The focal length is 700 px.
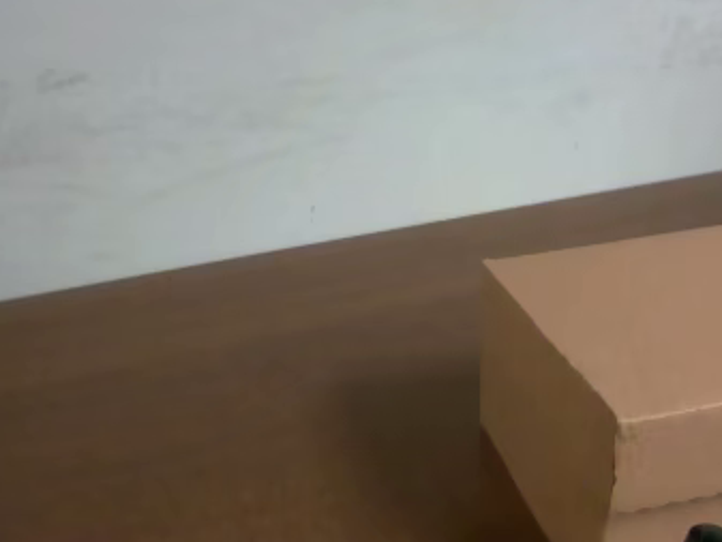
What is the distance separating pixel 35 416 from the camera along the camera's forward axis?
0.43 m

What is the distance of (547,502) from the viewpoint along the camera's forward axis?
1.020 feet

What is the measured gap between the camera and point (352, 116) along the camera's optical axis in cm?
61.7

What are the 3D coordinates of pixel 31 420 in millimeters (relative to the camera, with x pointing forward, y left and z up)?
(427, 208, -95)

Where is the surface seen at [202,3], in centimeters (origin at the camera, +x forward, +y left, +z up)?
(54.9, 12.3, 20.6)

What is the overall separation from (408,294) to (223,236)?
0.607 feet

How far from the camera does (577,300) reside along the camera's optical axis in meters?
0.31

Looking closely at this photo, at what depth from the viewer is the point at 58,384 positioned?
0.46 meters

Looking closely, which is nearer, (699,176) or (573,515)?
(573,515)

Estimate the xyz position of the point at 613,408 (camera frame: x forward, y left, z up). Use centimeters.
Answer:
(23.9, -8.7, -4.8)

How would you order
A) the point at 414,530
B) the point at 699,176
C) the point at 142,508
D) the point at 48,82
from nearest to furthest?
the point at 414,530 → the point at 142,508 → the point at 48,82 → the point at 699,176

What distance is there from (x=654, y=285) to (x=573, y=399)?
8.3cm

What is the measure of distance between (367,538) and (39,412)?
241mm

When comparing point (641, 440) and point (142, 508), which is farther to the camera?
point (142, 508)

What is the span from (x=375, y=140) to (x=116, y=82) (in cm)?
22.2

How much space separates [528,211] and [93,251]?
0.41 metres

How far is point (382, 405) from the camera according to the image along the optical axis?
418 mm

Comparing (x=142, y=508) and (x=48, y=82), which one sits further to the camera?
(x=48, y=82)

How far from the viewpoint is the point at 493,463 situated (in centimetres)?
36.4

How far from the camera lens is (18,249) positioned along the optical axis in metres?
0.58

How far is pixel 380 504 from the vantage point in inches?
13.51

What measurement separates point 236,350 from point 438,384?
0.15 metres

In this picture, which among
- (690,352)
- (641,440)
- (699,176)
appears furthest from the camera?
(699,176)
